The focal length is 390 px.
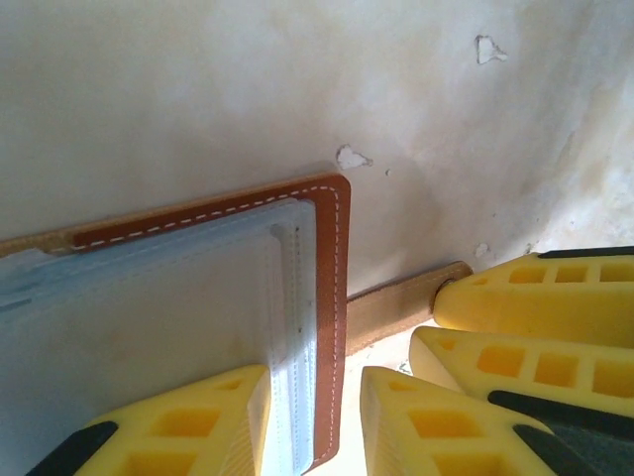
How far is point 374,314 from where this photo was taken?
12.4cm

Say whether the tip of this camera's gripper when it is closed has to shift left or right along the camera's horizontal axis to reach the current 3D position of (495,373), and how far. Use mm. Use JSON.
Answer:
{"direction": "right", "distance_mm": 46}

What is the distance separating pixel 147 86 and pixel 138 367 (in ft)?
0.163

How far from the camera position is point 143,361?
0.072 m

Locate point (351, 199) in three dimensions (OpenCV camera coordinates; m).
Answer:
(0.010, -0.011, 0.099)

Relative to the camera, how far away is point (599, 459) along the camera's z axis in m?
0.069

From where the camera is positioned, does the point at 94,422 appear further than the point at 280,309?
No

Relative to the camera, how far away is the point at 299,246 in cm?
8.8

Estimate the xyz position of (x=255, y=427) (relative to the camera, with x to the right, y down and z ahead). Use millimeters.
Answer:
(-11, 38, 79)

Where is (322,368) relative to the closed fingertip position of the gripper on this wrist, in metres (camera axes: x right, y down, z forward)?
(0.003, 0.002, 0.018)

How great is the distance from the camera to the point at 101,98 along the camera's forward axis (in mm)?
60

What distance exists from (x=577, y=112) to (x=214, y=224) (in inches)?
5.94

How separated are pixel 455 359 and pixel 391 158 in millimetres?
54

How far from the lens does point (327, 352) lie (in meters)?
0.111

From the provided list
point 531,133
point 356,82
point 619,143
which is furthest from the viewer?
point 619,143

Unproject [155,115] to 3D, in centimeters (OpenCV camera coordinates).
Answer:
(-2.6, -2.1, 6.6)

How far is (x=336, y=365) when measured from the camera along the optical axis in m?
0.117

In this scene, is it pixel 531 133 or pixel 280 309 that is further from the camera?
pixel 531 133

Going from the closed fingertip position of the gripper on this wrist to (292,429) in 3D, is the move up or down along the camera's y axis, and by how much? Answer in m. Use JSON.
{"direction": "down", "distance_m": 0.019}

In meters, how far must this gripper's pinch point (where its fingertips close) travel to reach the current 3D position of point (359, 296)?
0.033

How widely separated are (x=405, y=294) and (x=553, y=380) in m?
0.050

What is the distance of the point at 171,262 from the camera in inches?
2.77

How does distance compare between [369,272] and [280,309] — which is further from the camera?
[369,272]

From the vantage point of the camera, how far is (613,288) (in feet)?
0.338

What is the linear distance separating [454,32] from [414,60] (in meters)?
0.015

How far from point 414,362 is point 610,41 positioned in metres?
0.138

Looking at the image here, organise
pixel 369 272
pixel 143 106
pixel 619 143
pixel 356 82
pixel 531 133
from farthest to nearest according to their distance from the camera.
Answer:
pixel 619 143
pixel 531 133
pixel 369 272
pixel 356 82
pixel 143 106
